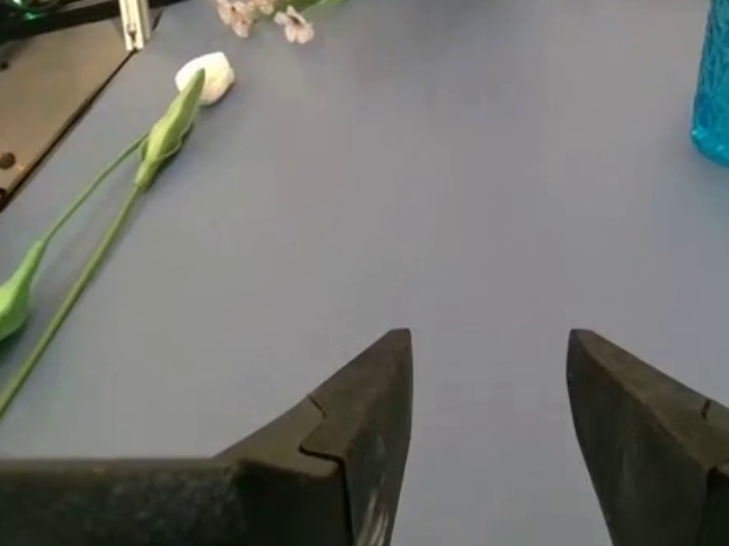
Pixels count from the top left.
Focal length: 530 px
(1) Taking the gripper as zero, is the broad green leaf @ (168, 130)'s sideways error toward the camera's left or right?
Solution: left
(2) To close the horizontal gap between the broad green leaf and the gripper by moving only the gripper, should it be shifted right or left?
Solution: left
